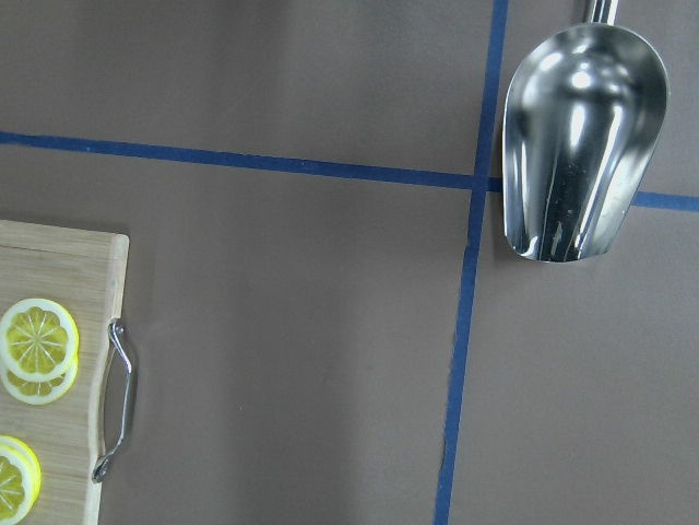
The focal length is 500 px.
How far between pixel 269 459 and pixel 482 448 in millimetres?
152

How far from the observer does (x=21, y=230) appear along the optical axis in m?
0.362

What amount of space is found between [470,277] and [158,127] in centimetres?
25.0

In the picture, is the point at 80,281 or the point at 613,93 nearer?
the point at 613,93

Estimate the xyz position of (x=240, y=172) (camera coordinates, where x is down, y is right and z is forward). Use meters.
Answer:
(-0.064, -0.080, 0.367)

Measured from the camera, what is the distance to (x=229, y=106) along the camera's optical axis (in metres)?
0.367

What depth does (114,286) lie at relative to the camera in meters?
0.360

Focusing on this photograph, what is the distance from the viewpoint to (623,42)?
0.302 metres

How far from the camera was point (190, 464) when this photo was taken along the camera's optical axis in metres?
0.370

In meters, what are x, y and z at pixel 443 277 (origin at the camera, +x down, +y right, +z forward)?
(0.012, 0.066, 0.356)

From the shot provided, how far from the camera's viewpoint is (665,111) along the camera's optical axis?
1.018 ft

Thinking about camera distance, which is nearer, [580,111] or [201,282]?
[580,111]

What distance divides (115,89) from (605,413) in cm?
42.1

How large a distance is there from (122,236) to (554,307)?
311 millimetres

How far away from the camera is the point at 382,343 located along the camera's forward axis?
360 millimetres

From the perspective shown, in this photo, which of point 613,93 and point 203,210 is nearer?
point 613,93

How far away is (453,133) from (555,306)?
0.140 m

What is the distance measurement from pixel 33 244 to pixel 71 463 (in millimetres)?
159

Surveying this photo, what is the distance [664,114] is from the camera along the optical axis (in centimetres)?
31.1

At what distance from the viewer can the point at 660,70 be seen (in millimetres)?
304

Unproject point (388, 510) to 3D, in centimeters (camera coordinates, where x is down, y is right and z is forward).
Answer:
(17.8, 2.7, 36.0)
